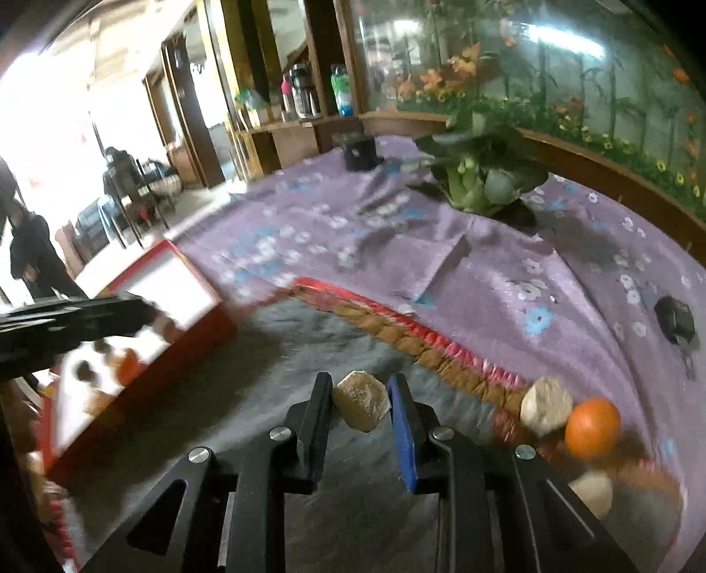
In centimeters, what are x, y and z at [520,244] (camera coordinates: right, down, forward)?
(16.1, -6.7, 22.5)

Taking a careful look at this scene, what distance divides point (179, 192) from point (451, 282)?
4517mm

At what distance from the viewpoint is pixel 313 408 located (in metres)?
0.090

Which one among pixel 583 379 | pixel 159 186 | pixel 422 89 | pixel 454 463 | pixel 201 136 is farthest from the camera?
pixel 201 136

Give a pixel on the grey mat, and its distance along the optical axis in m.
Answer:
(282, 353), 0.182 m

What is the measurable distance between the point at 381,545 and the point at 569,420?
11.4 cm

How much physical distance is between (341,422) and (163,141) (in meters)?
5.005

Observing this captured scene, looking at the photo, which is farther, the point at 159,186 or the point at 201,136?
the point at 201,136

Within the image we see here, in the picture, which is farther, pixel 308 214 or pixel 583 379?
pixel 308 214

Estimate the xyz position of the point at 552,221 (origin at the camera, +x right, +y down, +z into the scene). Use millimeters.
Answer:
(244, -114, 260)

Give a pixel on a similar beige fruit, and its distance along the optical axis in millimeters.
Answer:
(361,400), 107 millimeters

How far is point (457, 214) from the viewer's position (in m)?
0.267

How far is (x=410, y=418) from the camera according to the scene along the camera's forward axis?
3.31 inches

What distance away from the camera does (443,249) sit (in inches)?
9.32

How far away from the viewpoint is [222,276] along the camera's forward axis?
0.879 feet

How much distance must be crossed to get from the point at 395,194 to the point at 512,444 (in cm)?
31.9

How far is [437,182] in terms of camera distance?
0.308 m

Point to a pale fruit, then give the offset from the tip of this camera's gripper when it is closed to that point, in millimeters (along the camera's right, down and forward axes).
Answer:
(545, 404), offset (96, 10, -20)

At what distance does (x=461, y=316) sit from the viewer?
0.186m

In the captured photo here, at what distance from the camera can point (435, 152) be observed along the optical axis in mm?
263
